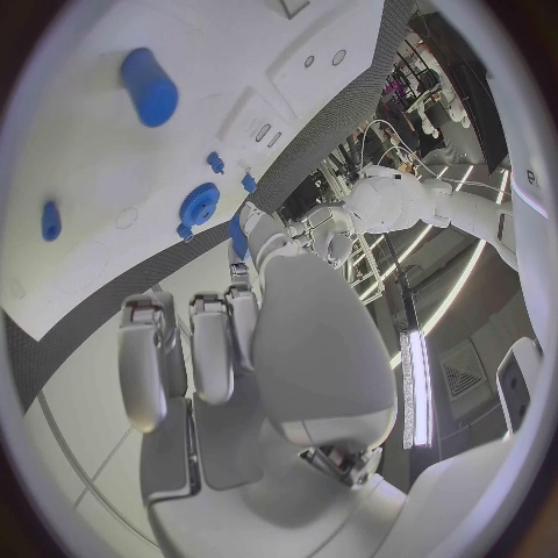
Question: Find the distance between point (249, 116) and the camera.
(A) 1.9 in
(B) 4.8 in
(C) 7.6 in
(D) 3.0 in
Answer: (B)

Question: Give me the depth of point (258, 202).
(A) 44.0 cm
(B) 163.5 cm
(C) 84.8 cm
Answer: (A)

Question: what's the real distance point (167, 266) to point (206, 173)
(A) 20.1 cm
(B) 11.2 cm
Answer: (A)

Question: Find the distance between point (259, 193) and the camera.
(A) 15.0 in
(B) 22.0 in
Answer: (A)

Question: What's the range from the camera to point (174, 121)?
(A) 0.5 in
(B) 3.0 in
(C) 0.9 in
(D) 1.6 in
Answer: (B)

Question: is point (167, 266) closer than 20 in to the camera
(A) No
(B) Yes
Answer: (B)

